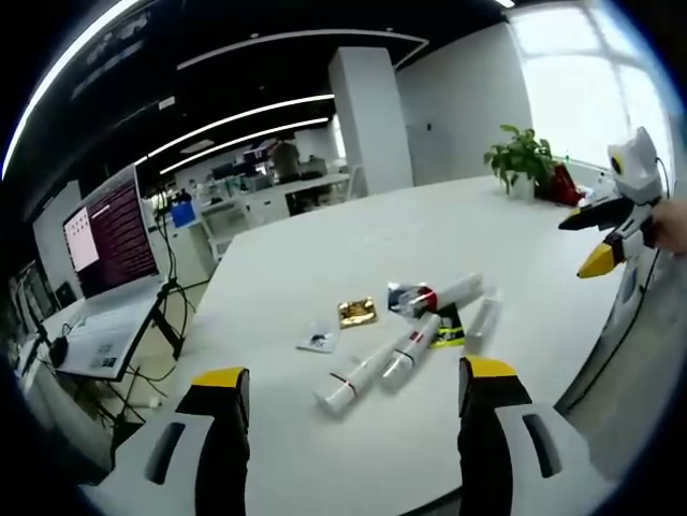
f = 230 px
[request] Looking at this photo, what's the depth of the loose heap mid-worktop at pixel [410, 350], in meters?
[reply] 0.259
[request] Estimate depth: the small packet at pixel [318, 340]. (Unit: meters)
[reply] 0.346
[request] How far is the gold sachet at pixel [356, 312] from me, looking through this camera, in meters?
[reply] 0.392
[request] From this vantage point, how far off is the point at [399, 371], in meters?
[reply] 0.245
